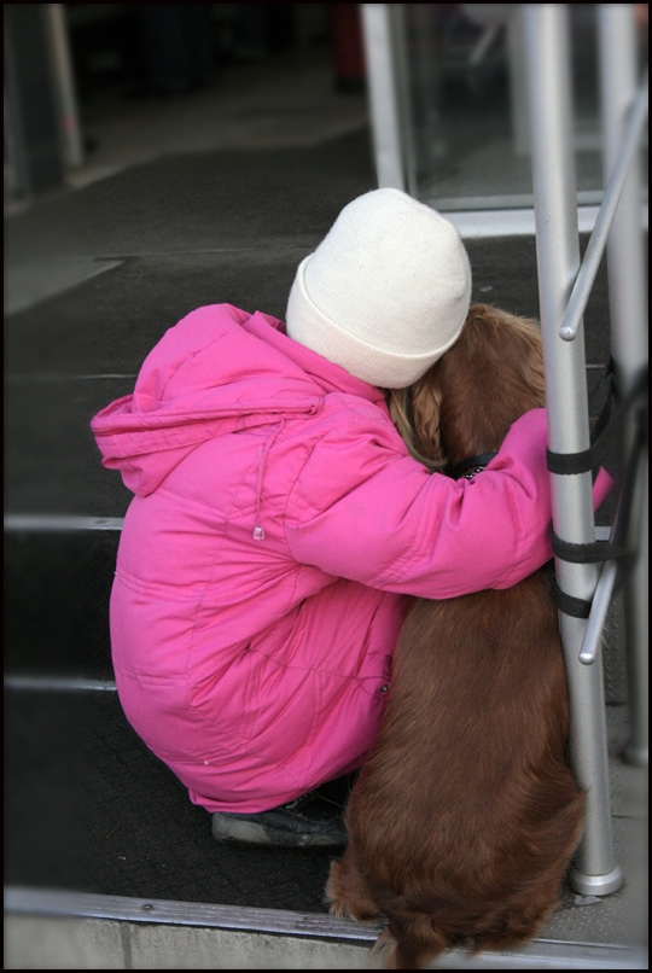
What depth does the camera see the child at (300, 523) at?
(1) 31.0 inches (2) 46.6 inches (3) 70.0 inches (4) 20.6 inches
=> (3) 70.0 inches
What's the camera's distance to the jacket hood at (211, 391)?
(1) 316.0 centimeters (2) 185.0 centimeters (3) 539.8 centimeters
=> (2) 185.0 centimeters
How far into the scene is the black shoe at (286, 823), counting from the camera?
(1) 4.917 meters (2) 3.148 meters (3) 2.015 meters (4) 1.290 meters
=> (3) 2.015 meters
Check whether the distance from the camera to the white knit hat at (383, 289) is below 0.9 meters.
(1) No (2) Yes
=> (1) No
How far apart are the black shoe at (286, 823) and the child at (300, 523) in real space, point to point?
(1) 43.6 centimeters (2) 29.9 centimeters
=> (1) 43.6 centimeters
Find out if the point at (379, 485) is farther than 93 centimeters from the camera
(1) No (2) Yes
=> (2) Yes
